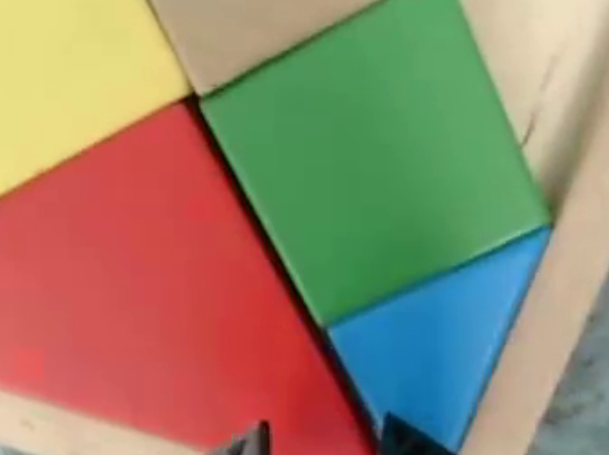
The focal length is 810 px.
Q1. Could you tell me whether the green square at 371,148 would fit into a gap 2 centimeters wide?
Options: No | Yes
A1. No

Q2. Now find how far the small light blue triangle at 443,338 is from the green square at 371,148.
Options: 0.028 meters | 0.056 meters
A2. 0.028 meters

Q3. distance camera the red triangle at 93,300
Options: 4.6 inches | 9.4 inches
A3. 4.6 inches

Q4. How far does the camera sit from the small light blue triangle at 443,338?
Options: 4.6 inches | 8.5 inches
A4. 4.6 inches

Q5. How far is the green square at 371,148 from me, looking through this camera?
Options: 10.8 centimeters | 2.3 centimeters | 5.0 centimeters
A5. 10.8 centimeters

